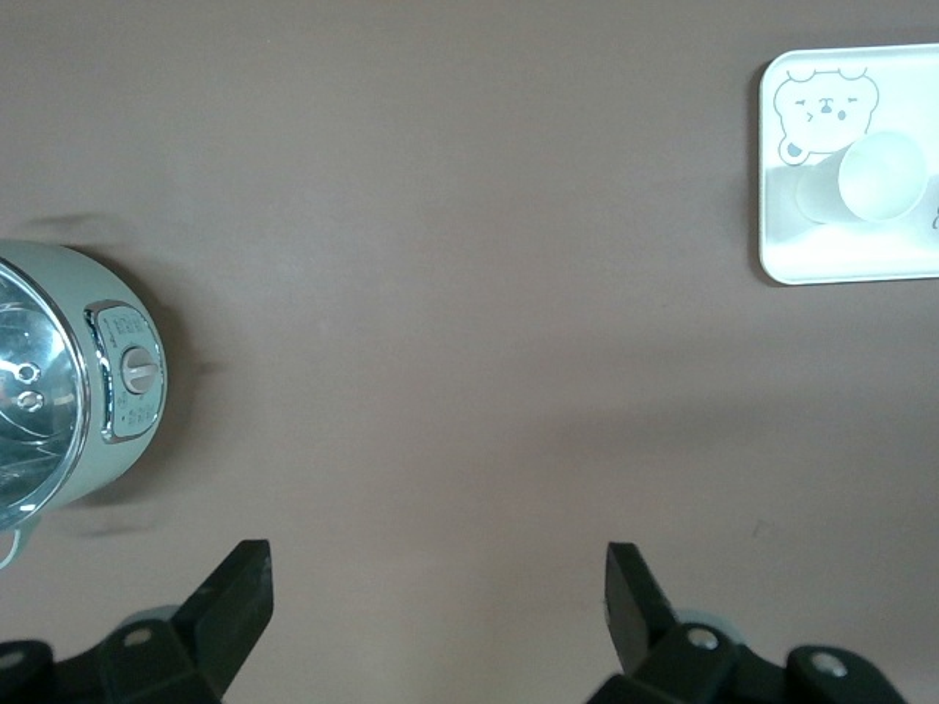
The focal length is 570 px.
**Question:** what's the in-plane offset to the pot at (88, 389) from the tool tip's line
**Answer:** 28.9 cm to the left / 1.4 cm up

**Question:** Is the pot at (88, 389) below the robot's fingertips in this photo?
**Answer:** no

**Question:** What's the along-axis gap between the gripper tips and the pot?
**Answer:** 27.5 cm

